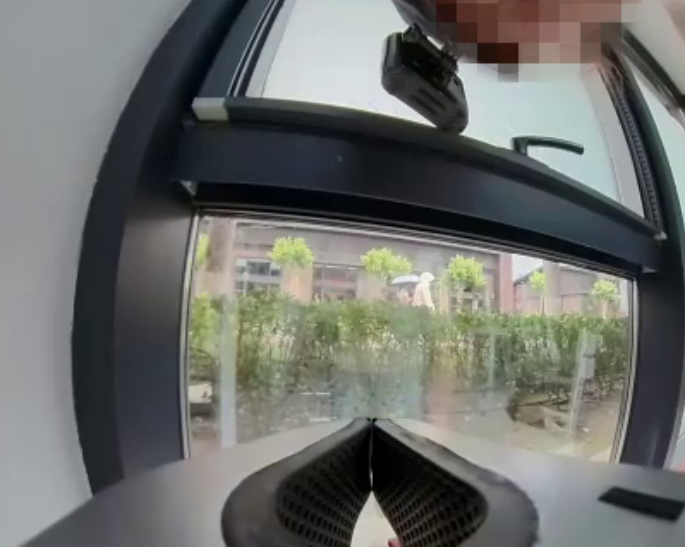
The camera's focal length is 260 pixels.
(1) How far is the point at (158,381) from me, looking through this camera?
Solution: approx. 223 millimetres
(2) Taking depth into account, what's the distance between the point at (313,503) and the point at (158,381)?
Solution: approx. 237 millimetres
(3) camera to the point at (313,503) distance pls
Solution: approx. 66 millimetres
